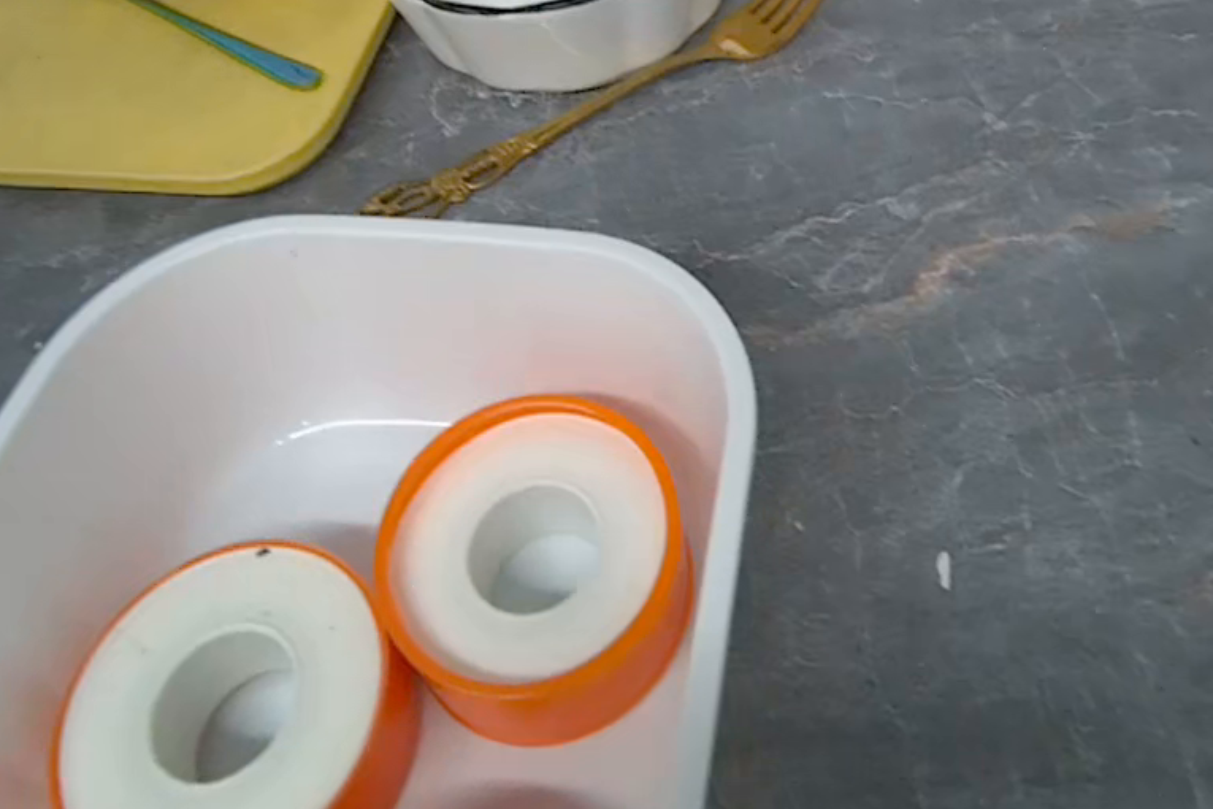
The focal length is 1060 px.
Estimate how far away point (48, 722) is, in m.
0.235
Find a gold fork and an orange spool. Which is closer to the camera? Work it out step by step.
Gold fork: pixel (769, 19), depth ≈ 38.9 cm
Orange spool: pixel (557, 708), depth ≈ 22.7 cm
Compare the depths: 22.7 < 38.9
Answer: orange spool
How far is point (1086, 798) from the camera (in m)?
0.226
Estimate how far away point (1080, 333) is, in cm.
29.7
